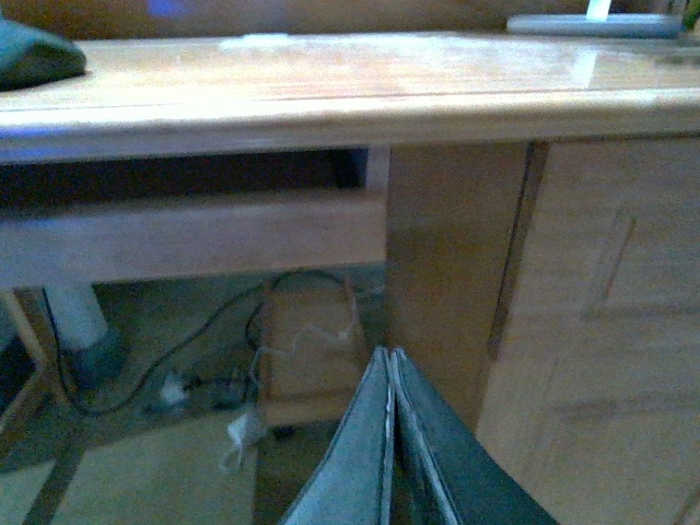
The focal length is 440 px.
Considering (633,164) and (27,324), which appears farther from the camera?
(27,324)

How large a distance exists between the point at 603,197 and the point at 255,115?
24.0 centimetres

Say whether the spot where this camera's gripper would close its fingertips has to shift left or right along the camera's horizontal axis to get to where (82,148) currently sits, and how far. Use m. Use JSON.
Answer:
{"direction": "left", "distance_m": 0.156}

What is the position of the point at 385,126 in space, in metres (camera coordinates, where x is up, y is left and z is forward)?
(0.082, -0.020, 0.252)

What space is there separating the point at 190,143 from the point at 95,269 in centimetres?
11.0

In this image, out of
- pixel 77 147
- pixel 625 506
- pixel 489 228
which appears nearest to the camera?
pixel 77 147

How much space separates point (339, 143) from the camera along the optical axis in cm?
25.6

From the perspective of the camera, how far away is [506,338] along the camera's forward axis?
0.371 meters

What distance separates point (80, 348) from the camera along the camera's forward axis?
3.620 feet

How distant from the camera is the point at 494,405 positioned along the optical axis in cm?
41.9

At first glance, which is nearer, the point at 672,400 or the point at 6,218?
the point at 6,218

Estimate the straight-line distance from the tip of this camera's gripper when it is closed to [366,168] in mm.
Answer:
196

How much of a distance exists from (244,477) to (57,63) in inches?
34.02

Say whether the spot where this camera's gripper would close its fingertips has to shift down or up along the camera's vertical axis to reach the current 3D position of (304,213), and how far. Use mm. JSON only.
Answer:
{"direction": "up", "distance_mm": 57}

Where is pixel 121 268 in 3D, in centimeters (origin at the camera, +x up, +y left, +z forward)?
(-0.1, 14.9, 28.3)

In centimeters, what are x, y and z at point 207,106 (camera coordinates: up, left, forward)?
(9.1, 8.0, 24.4)

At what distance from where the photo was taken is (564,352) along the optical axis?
38.7 cm

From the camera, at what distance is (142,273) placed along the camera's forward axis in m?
0.288

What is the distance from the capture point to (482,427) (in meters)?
0.436

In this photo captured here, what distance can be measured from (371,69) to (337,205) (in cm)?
13.4

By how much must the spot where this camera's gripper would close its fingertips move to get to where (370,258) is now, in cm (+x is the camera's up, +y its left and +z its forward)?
(2.9, -0.6, 20.3)

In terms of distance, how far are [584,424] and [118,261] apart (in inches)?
18.29

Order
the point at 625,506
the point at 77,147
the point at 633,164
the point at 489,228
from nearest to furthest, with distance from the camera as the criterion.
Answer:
the point at 77,147, the point at 633,164, the point at 489,228, the point at 625,506

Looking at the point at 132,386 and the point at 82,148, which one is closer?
the point at 82,148

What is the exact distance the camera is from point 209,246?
0.928 ft

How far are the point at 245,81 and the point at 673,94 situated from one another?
278mm

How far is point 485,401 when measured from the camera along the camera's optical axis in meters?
0.415
